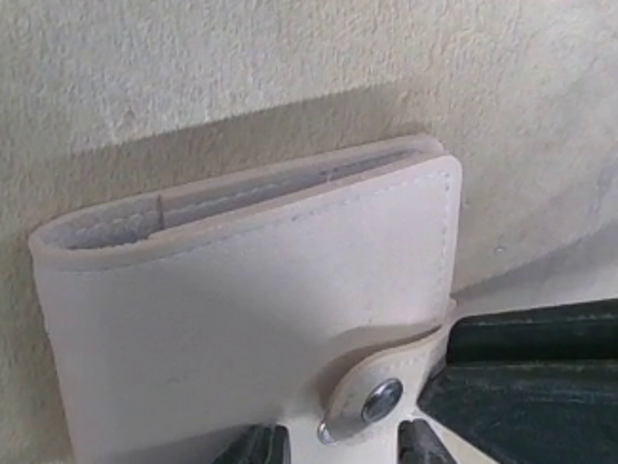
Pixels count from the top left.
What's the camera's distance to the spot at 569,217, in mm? About 199 millimetres
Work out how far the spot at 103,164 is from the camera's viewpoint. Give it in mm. About 128 millimetres
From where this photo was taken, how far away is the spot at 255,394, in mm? About 141 millimetres
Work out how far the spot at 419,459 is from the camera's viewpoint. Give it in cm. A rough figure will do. About 12 centimetres
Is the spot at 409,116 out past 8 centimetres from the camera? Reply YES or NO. YES
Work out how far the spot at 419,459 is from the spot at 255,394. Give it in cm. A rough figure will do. About 4 centimetres
